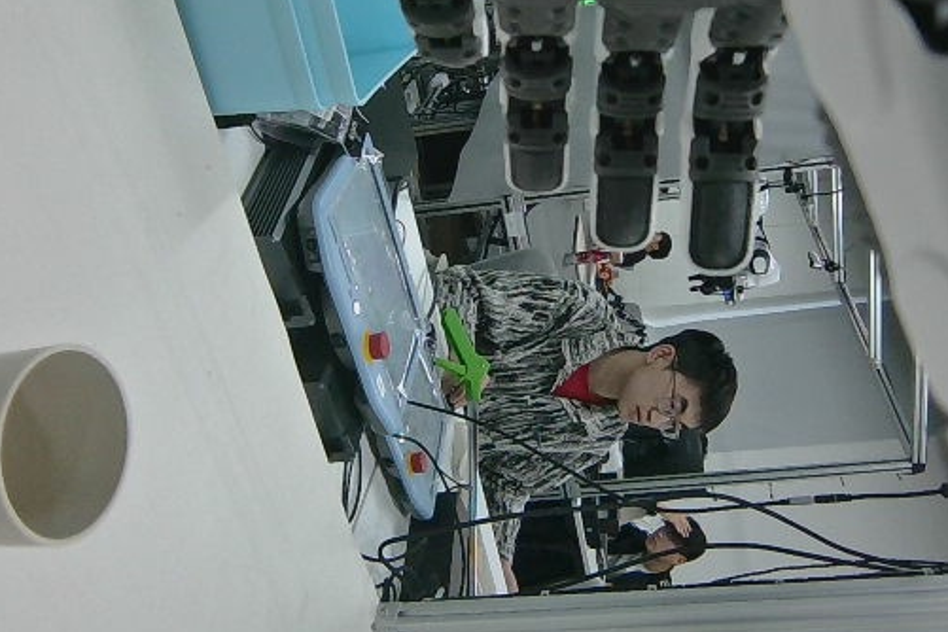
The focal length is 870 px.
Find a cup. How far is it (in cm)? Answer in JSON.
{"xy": [29, 426], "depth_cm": 38.8}
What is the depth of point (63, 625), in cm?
47.3
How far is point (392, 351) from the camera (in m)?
1.019
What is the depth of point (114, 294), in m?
0.551
